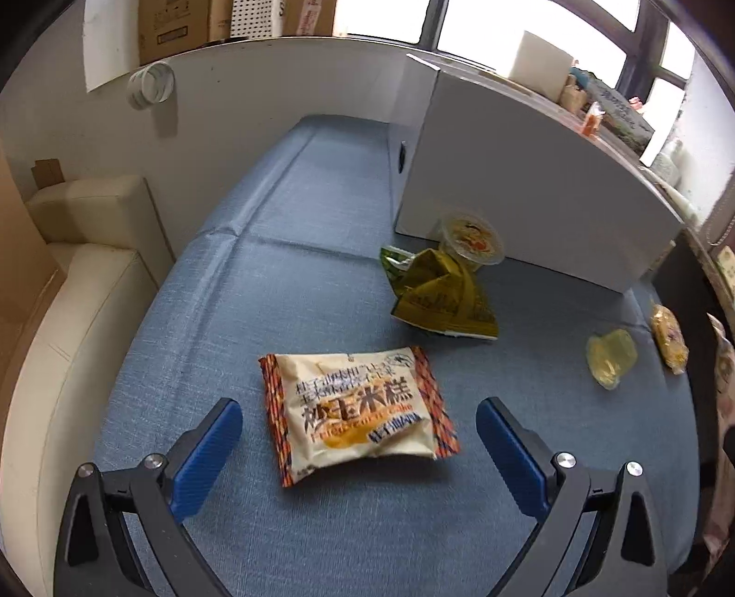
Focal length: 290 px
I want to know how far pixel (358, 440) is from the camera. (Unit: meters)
Roughly 0.100 m from the viewpoint.
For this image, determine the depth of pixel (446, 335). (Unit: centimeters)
Looks like 15.8 cm.
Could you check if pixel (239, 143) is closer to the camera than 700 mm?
yes
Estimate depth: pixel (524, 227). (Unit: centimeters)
Looks like 18.7 cm.
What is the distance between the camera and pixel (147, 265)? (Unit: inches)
21.7 in from the camera.
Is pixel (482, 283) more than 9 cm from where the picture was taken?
yes
